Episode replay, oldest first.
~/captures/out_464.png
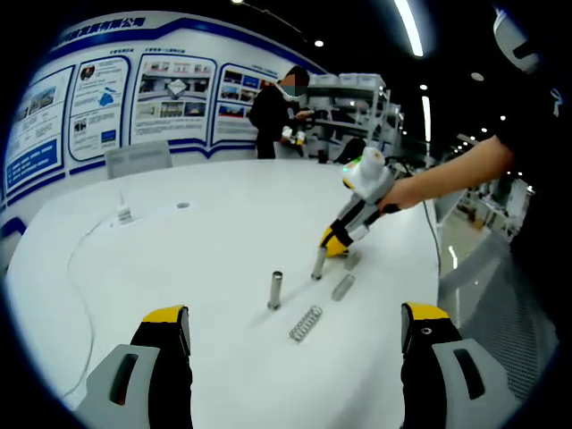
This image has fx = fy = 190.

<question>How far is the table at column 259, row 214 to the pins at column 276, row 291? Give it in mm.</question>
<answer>285 mm</answer>
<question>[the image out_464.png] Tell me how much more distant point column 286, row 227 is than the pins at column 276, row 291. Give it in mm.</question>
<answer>220 mm</answer>
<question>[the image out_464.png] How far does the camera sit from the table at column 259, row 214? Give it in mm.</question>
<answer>471 mm</answer>
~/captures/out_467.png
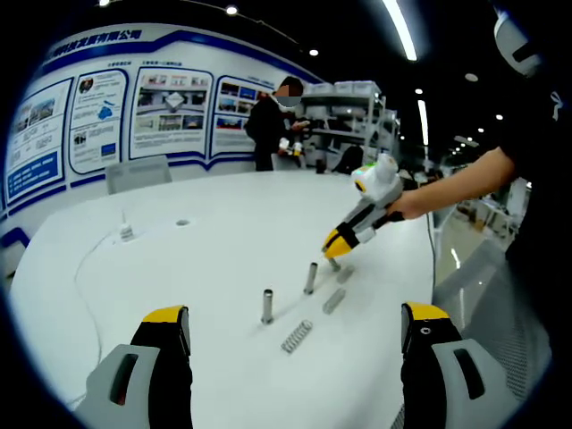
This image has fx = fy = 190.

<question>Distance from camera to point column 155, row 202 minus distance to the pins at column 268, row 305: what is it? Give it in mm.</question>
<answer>372 mm</answer>
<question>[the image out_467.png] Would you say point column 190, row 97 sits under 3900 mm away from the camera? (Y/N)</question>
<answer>Y</answer>
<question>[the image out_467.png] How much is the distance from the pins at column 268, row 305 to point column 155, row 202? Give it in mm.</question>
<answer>645 mm</answer>
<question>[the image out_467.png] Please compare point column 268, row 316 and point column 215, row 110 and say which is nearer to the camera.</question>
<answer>Point column 268, row 316</answer>
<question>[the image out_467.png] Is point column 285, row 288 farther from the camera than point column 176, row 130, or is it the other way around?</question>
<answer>Point column 176, row 130</answer>
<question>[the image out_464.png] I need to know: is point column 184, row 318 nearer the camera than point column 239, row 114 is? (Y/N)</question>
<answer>Y</answer>
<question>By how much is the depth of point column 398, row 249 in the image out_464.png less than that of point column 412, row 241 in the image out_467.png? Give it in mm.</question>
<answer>122 mm</answer>
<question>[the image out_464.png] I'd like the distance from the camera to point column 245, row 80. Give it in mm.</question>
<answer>1952 mm</answer>
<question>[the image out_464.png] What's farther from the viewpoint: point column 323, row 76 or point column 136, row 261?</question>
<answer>Point column 323, row 76</answer>
